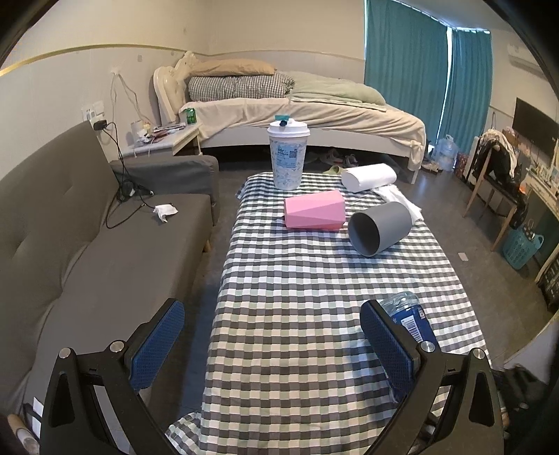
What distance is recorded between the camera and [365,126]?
1.331m

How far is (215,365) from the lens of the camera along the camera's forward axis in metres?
0.201

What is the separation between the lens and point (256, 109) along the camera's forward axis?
1325mm

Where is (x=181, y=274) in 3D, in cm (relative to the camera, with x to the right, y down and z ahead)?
(-26.0, 10.1, 57.9)

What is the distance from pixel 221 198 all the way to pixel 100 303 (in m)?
0.991

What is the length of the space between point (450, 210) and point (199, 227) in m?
1.879

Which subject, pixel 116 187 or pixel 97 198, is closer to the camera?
pixel 97 198

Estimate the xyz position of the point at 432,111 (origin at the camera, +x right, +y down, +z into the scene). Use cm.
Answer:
(260.1, -206.3, 226.0)

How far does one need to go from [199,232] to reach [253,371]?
63.2 centimetres

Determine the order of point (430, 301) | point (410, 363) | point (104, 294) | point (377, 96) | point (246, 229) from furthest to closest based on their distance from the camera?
point (377, 96)
point (104, 294)
point (246, 229)
point (430, 301)
point (410, 363)

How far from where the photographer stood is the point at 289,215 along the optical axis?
0.338 metres

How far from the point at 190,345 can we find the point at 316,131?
4.947 ft

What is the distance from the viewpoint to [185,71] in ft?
4.356

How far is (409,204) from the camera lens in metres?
0.386

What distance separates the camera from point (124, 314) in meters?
0.443

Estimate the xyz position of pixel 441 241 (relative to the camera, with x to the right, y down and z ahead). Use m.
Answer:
(1.083, 0.011, 1.060)

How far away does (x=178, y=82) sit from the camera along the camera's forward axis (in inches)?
50.13

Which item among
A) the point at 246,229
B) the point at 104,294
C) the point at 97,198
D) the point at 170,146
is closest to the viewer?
the point at 246,229

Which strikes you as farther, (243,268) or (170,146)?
(170,146)

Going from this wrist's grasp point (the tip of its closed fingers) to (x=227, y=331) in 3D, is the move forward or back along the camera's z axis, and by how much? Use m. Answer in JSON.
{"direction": "forward", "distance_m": 0.102}

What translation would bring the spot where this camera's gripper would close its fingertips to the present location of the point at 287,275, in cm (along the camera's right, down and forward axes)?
(2.2, 1.4, 16.2)

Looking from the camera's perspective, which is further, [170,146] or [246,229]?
[170,146]

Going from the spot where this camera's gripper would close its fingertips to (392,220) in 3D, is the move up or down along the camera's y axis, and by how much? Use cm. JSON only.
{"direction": "up", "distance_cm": 6.4}

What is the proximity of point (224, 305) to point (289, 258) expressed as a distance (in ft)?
0.385

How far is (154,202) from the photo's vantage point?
0.816 m

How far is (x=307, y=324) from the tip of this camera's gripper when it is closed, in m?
0.135

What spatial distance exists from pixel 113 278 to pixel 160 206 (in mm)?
317
